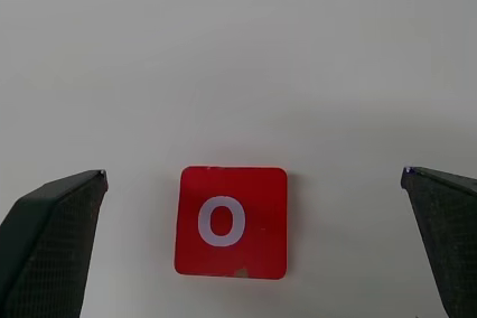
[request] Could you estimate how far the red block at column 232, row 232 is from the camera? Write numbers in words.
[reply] one hundred eighteen millimetres
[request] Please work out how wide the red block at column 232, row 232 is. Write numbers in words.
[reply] twenty-nine millimetres
